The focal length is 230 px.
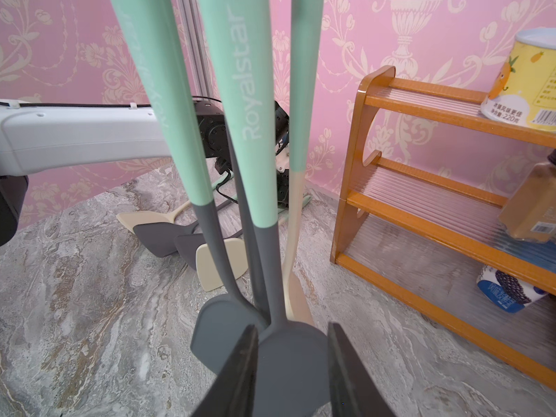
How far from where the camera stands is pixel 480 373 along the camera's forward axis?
0.31 m

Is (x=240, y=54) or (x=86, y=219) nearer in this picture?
(x=240, y=54)

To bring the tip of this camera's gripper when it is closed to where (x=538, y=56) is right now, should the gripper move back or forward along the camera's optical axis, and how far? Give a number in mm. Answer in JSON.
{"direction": "forward", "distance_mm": 79}

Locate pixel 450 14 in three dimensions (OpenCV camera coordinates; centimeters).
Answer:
(25.2, -26.3, 32.1)

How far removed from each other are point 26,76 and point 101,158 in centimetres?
44.9

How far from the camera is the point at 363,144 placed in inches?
12.20

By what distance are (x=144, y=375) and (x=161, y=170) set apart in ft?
1.70

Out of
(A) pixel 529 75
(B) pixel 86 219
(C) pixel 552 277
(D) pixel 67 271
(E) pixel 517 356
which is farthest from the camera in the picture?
(B) pixel 86 219

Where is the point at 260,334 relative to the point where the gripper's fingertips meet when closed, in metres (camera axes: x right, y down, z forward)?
(-0.020, 0.049, 0.102)

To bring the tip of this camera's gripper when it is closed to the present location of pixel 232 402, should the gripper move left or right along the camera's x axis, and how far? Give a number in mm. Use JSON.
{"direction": "left", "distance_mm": 17}

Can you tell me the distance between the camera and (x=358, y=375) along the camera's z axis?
0.219ft

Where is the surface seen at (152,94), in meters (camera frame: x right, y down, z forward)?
(-0.042, -0.036, 0.081)

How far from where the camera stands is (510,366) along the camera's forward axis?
316 millimetres

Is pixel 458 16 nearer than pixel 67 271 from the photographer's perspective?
Yes

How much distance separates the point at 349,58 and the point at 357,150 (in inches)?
9.81

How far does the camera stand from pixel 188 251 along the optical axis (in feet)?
1.44

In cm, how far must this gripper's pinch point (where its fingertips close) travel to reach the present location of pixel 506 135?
24.5

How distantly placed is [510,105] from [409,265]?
30.4 centimetres

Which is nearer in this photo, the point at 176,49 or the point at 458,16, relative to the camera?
the point at 176,49

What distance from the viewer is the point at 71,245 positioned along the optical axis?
0.51 meters

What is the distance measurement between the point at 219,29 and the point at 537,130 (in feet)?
0.91

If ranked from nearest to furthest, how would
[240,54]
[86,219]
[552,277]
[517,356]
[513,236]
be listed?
[240,54], [552,277], [513,236], [517,356], [86,219]

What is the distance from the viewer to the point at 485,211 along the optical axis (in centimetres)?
32.3

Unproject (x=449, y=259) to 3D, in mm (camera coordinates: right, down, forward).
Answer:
(340, 94, 443)

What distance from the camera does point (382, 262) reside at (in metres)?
0.43

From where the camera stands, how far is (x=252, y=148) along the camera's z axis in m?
0.08

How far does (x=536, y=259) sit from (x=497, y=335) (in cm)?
14.7
